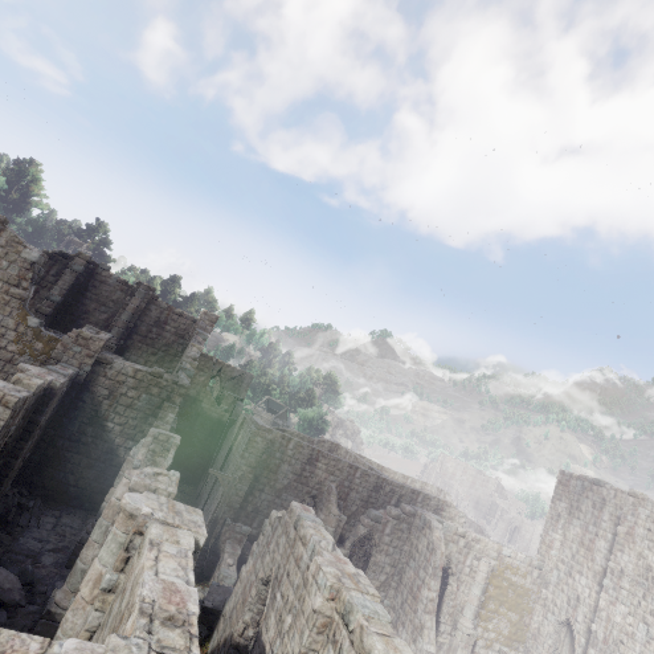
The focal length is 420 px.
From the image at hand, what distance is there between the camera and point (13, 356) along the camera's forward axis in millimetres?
20481

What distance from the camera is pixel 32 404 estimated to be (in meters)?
15.2

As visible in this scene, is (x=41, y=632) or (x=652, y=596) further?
(x=652, y=596)

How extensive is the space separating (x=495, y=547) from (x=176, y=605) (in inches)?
1028

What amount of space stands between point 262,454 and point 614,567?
810 inches

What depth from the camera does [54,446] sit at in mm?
20942

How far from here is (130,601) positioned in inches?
232

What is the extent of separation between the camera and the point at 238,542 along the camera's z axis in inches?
879

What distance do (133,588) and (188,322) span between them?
27172 millimetres

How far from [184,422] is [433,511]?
73.2 ft

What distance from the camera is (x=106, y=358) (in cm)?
2170

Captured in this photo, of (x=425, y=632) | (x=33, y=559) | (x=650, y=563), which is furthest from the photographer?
(x=650, y=563)

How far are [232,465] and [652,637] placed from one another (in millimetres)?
23346

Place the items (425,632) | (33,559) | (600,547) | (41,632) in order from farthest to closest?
(600,547) > (425,632) > (33,559) > (41,632)

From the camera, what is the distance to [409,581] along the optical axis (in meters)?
23.4

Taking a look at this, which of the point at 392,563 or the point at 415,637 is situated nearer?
the point at 415,637

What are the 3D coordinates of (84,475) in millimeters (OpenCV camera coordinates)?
(-11903, 7286, 21305)

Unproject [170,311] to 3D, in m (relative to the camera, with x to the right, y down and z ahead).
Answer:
(-11.62, -1.15, 31.63)

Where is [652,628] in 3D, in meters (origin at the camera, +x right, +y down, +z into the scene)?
(15.92, 14.73, 21.01)

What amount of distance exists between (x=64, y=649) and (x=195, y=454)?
36603 millimetres

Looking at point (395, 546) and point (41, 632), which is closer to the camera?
point (41, 632)

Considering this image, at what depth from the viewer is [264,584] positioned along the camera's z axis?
14.1 m

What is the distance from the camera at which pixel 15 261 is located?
67.5 feet
